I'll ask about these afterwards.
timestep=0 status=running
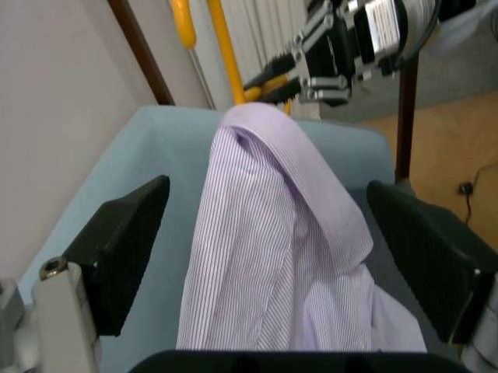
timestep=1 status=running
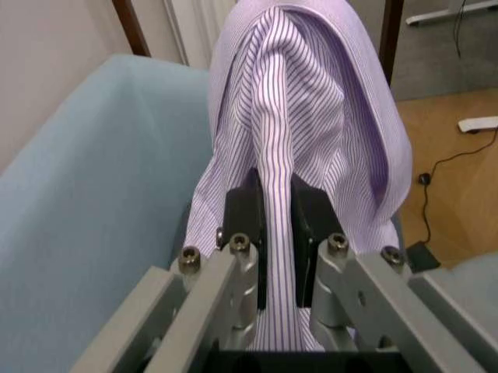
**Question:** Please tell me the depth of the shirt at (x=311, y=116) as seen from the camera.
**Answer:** about 6 inches

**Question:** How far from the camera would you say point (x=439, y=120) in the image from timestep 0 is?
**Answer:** about 50 inches

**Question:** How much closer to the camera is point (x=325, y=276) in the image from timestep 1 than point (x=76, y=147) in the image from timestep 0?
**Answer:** 20 inches

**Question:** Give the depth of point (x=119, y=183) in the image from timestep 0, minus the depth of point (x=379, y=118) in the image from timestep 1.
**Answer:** 17 inches

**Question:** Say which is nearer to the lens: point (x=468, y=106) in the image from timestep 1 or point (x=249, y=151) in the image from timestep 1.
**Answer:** point (x=249, y=151) in the image from timestep 1

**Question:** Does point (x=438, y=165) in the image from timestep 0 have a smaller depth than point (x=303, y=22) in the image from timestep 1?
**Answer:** no

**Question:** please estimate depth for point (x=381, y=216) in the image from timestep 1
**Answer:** about 7 inches

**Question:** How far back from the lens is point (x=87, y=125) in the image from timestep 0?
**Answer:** about 25 inches

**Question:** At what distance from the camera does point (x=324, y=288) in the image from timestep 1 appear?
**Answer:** about 4 inches

